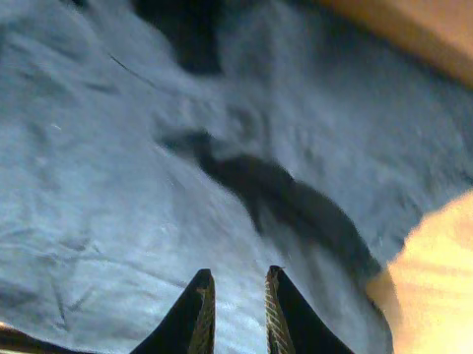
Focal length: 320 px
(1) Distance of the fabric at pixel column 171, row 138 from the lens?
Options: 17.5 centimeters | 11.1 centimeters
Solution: 17.5 centimeters
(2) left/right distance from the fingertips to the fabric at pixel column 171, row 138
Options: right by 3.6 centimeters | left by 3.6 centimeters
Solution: left by 3.6 centimeters
